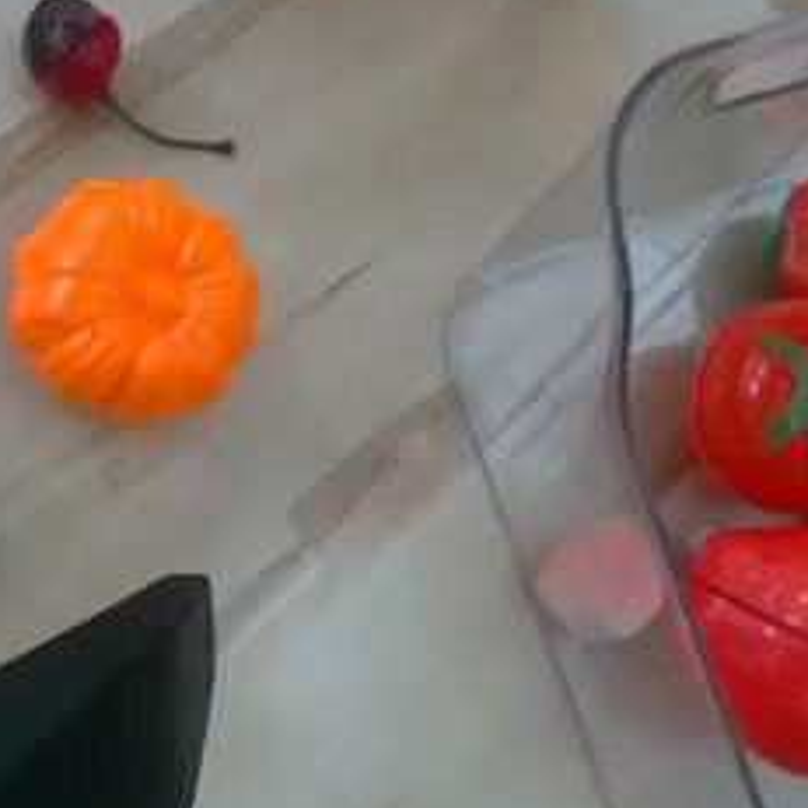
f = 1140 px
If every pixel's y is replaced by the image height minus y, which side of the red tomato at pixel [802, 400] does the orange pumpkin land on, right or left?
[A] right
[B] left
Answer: [B]
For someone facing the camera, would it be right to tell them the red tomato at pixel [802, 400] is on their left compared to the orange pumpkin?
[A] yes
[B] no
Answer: [A]
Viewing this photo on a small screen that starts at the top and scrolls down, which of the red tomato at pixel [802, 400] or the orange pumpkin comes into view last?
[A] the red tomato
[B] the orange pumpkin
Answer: [A]
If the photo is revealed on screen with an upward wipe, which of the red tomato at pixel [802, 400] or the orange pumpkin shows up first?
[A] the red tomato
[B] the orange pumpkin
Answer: [A]
